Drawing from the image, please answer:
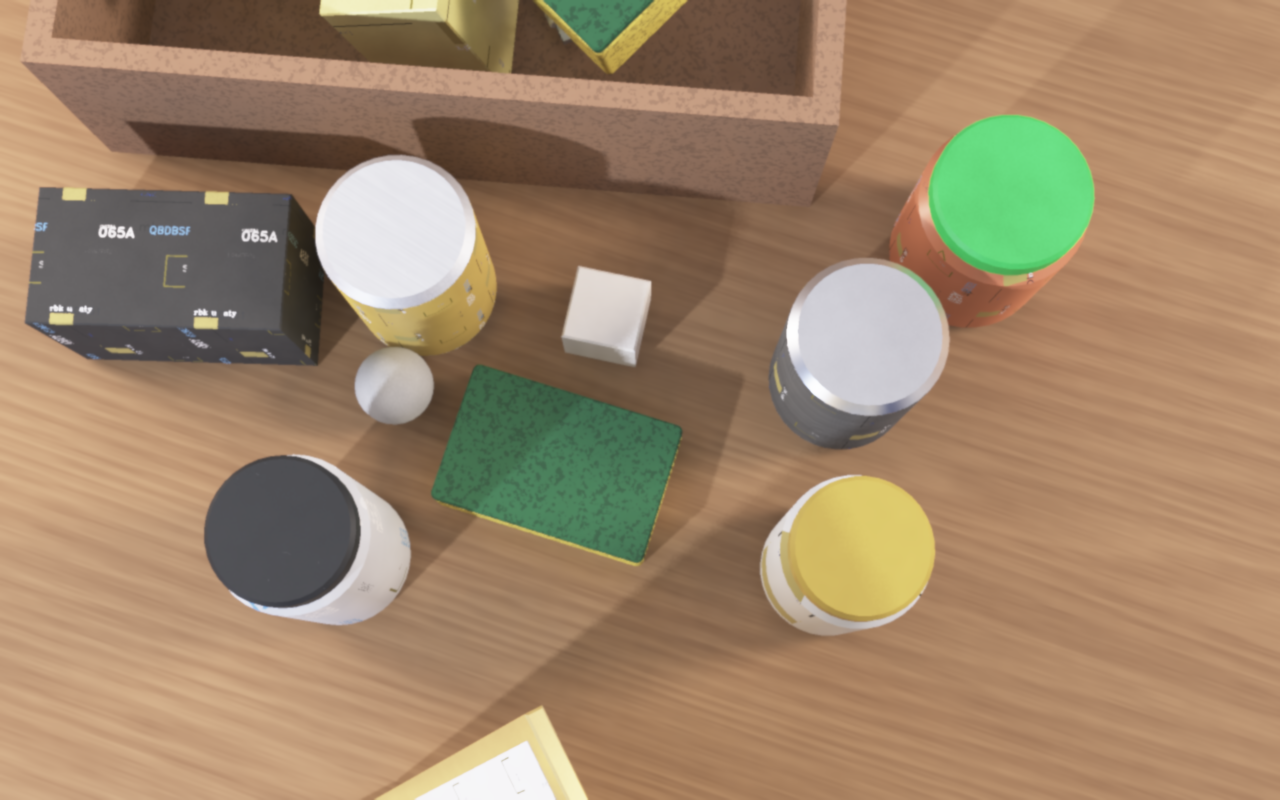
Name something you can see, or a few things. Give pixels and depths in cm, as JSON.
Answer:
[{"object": "can", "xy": [857, 352], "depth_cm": 66.9}]

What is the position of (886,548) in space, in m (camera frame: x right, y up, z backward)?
(0.105, -0.063, -0.629)

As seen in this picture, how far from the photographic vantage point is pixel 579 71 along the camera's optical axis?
0.81 m

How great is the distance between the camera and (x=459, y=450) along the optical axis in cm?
74.5

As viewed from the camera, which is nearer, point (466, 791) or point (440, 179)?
point (466, 791)

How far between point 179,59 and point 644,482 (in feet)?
0.98

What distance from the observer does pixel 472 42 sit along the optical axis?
0.74 meters

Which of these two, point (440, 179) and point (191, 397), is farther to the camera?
point (191, 397)

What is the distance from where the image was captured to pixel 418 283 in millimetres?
675

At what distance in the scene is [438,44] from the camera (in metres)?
0.73

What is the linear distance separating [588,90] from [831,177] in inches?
6.89

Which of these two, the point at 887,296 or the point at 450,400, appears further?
the point at 450,400

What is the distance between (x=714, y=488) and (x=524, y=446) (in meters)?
0.10

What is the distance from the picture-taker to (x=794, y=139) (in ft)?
2.30

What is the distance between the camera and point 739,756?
743mm

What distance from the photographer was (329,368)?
2.560ft

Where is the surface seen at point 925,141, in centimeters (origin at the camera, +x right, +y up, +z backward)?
(15.5, 14.1, -80.3)

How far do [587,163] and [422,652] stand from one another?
26.4cm
